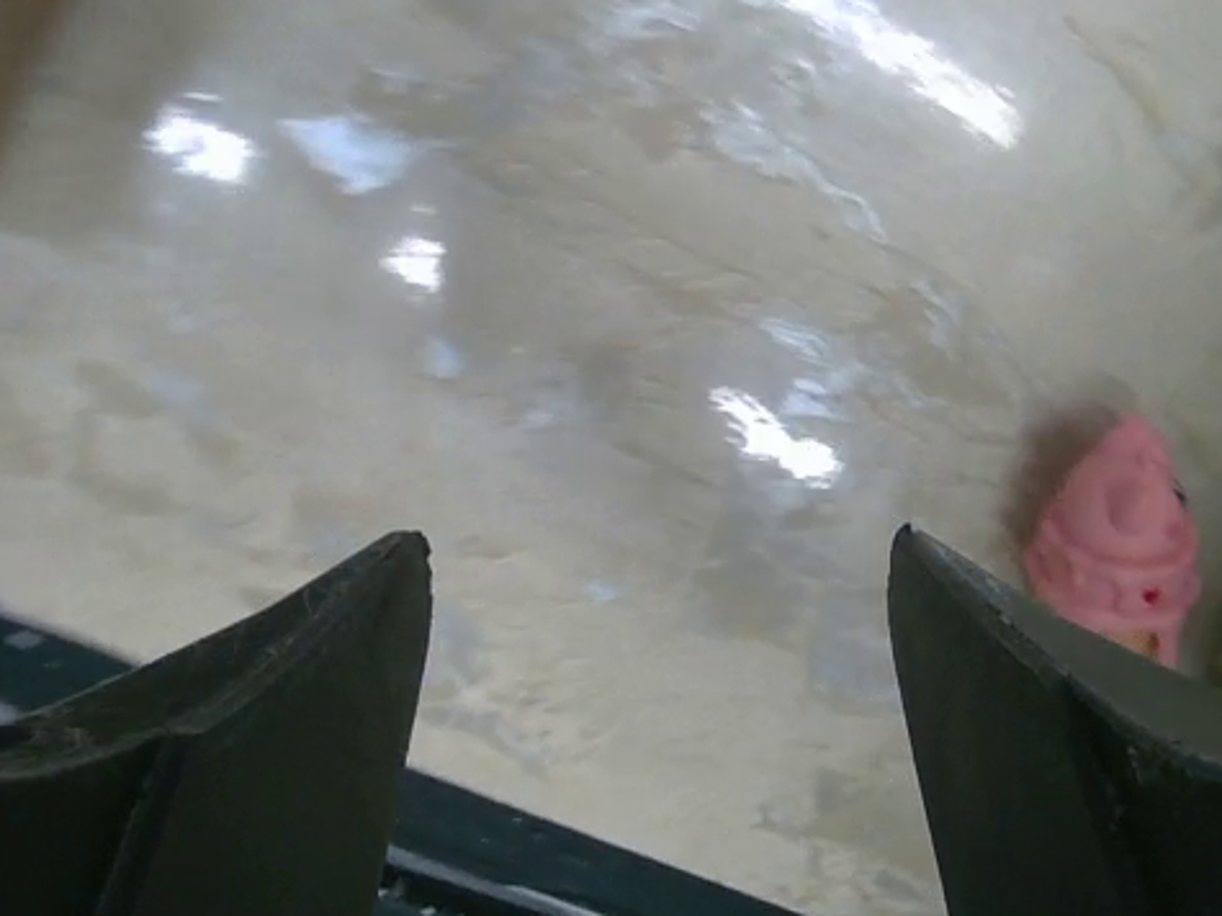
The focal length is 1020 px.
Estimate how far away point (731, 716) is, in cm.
26.9
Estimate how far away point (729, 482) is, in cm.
24.3
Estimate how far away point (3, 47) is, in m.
0.182
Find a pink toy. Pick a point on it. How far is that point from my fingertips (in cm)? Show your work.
Where the fingertips would meet: pixel (656, 554), depth ≈ 14.9 cm
Pink toy: pixel (1112, 559), depth ≈ 22.0 cm
Forward = object depth − fingertip depth = 22.0 − 14.9 = 7.1 cm
Right of the fingertips ≈ 9.9 cm
Down from the fingertips ≈ 1.0 cm
Straight-line distance = √(forward² + right² + down²) = √(7.1² + 9.9² + 1.0²) = 12.2 cm
